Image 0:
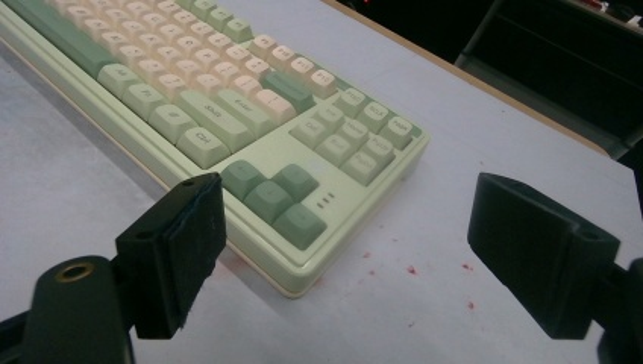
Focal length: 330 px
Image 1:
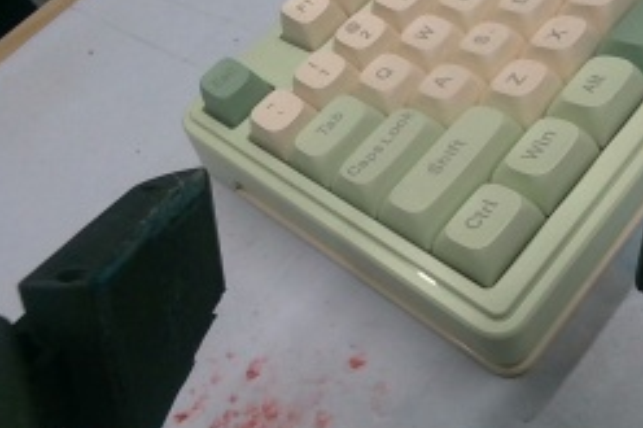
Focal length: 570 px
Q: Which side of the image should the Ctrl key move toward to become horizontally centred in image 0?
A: right
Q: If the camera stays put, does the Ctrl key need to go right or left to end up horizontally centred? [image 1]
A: left
